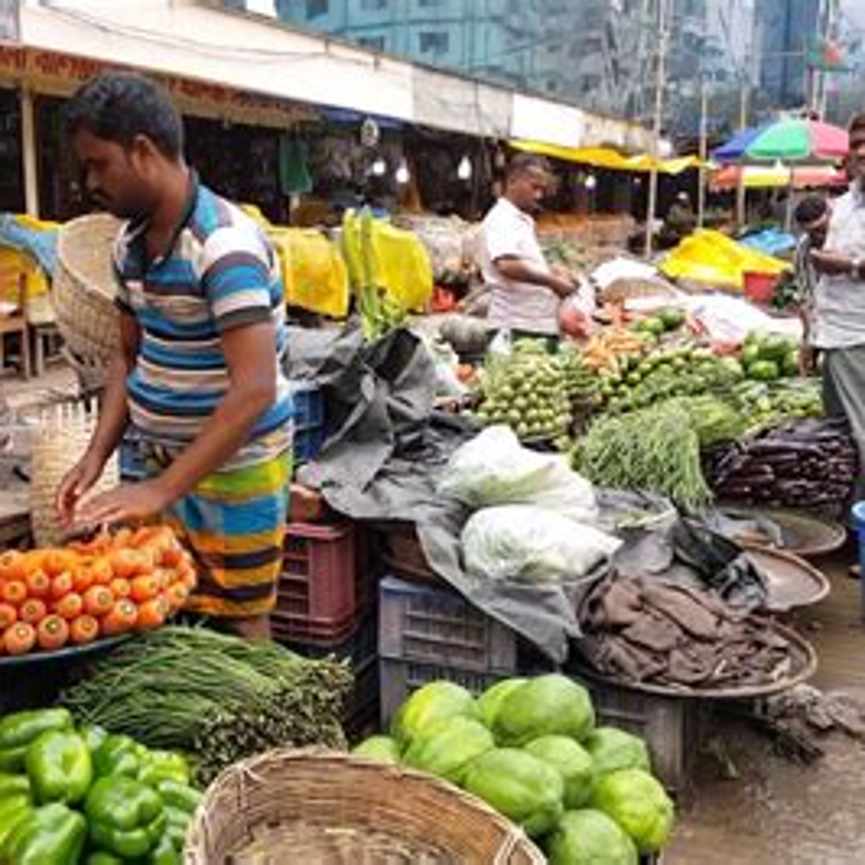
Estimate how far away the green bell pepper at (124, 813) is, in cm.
216.8
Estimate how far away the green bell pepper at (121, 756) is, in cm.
237.5
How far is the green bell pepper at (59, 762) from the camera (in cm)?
227.4
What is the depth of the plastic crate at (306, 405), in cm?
423.0
